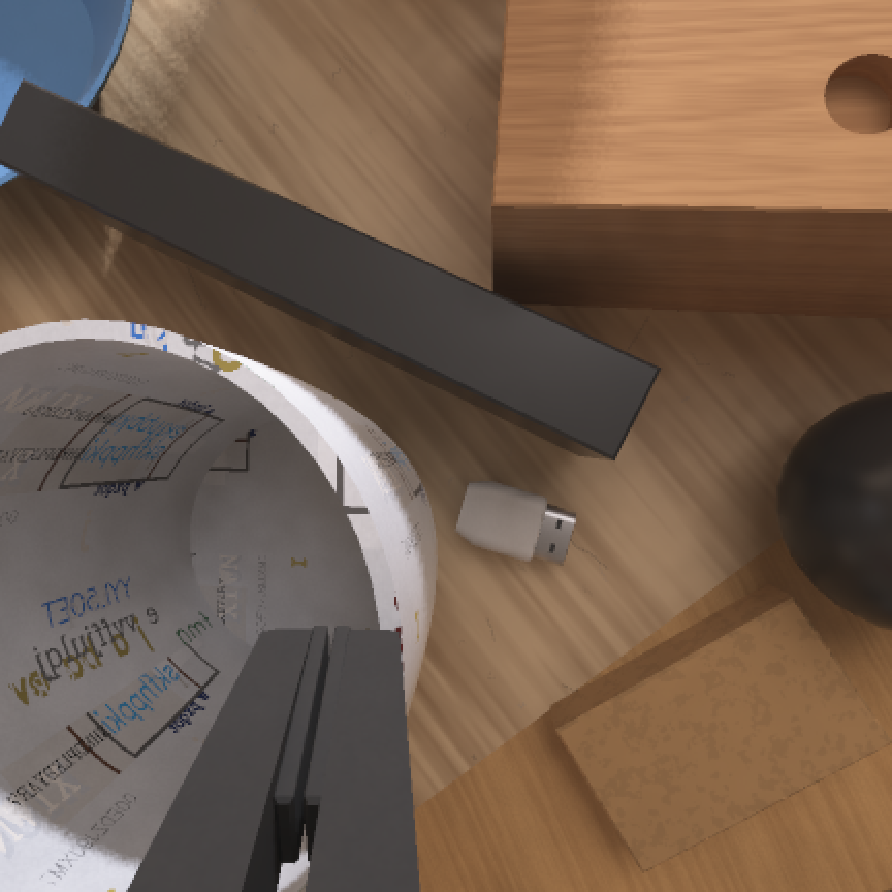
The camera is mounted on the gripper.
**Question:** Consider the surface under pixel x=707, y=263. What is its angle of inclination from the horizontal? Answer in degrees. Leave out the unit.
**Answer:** 90

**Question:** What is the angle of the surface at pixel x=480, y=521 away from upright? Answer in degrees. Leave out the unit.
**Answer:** 84

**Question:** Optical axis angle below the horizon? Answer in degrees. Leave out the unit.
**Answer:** 86

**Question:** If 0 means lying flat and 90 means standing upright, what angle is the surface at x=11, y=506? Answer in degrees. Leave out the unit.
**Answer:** 88

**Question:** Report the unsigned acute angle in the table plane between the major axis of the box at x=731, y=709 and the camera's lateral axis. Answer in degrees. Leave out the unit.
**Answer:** 32

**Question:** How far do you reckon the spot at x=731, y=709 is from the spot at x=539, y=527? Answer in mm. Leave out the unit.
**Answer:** 66

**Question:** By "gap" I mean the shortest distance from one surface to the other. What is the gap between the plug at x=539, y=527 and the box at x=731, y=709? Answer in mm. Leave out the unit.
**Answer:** 34

